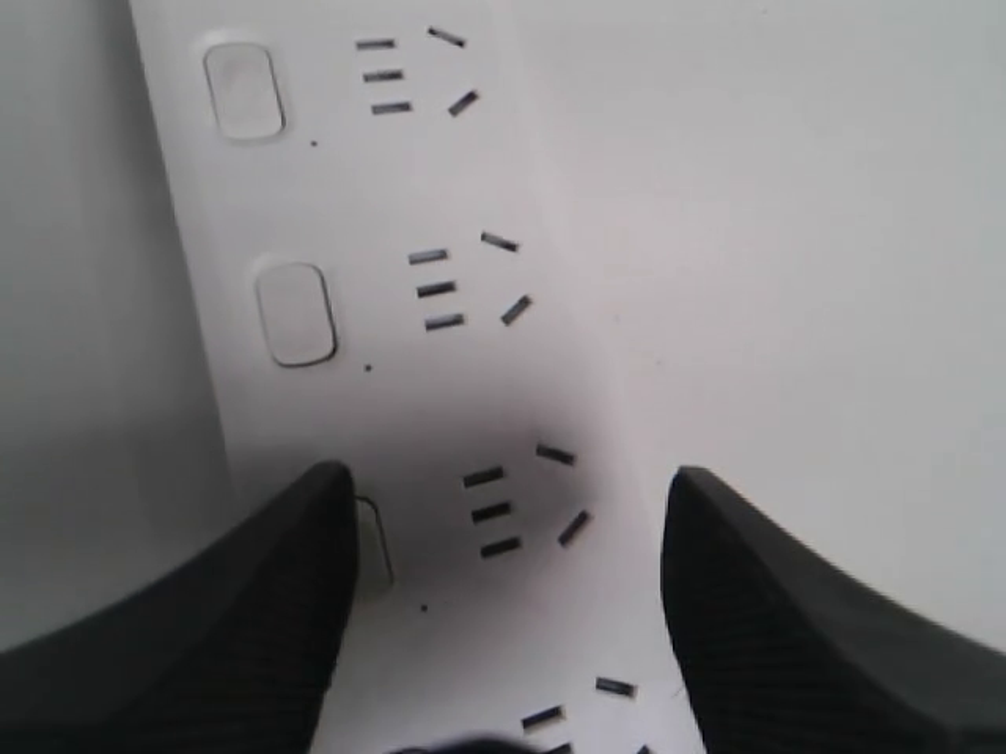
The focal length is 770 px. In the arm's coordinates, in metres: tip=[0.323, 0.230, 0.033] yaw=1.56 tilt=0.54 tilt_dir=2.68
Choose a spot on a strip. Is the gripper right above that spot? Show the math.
Strip: pixel (571, 533)
Where the gripper would land: (482, 544)
Error right in the picture ≈ 0.017 m
Error up in the picture ≈ 0.001 m
Picture right, in the arm's axes = (cos(yaw), sin(yaw)) = (cos(1.56), sin(1.56)) = (0.011, 1.000)
Picture up, in the arm's axes = (-sin(yaw), cos(yaw)) = (-1.000, 0.011)
Move = error right · picture right + error up · picture up = 0.017 · (0.011, 1.000) + 0.001 · (-1.000, 0.011) = (-0.001, 0.017) m
Goal = tip + move = (0.323, 0.230) + (-0.001, 0.017) = (0.322, 0.247) m
Length of the move = √((-0.001)² + 0.017²) = 0.017 m
Lined up (within 0.02 m)? 0.017 < 0.02, so yes
